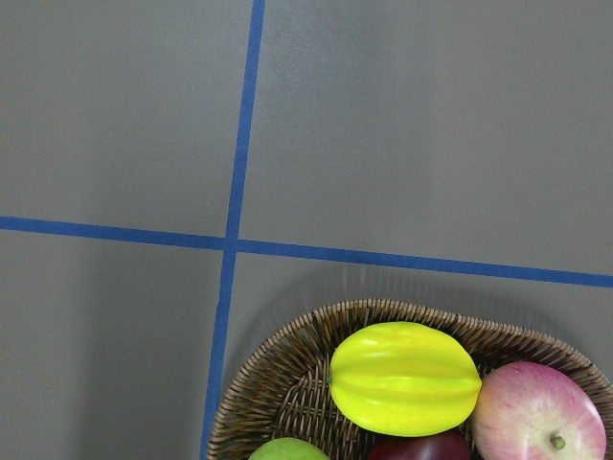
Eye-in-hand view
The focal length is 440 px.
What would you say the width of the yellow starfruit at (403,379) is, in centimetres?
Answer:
About 10.0 centimetres.
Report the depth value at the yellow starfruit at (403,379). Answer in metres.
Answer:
About 0.286 metres.
